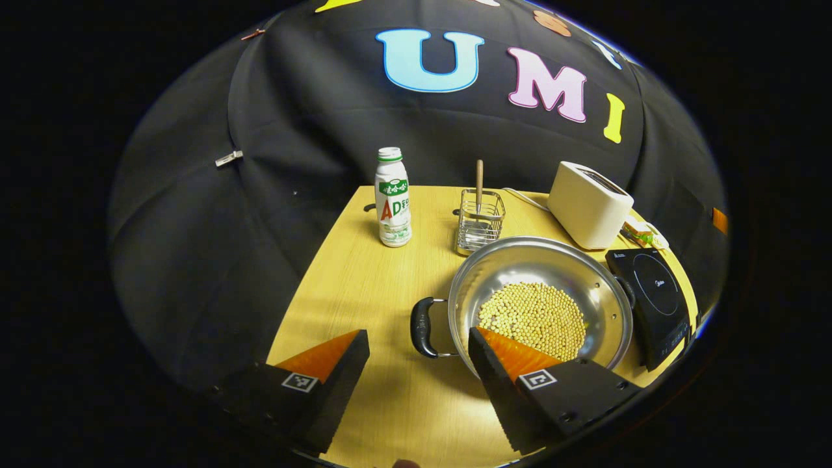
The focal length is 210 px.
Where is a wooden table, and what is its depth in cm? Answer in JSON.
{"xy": [364, 273], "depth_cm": 34.0}
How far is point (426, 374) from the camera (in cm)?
20.3
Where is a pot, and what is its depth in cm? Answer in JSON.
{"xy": [541, 304], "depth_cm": 26.7}
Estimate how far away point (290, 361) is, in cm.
7.9
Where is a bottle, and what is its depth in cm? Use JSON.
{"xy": [393, 197], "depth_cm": 32.6}
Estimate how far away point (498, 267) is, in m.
0.299
